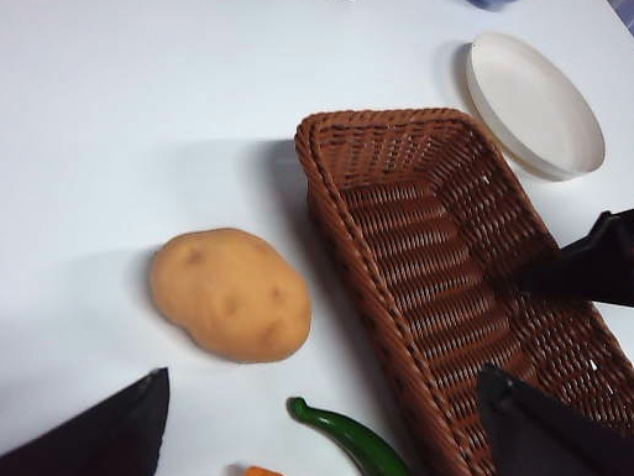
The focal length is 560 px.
**Question:** To end up at the basket at (431, 228), should the white plate at (530, 104) be nudged left or right?
**Answer:** left

**Question:** For grasp planning: is the width of the tan potato at (223, 283) more than 200 mm?
**Answer:** nope

**Question:** To reach the tan potato at (223, 283), which way would the white plate at (530, 104) need to slide across the image, right or left?
**Answer:** left

**Question:** Does the basket at (431, 228) lie closer to the camera than the white plate at (530, 104), or farther from it?
**Answer:** closer

**Question:** Down or up: in the picture, where is the white plate at (530, 104) compared with the basket at (431, 228)?
**Answer:** up

**Question:** If you start at the tan potato at (223, 283) and move toward the white plate at (530, 104) in the picture, do you go down or up?
**Answer:** up

**Question:** compared to the white plate at (530, 104), is the tan potato at (223, 283) farther from or closer to the camera?
**Answer:** closer

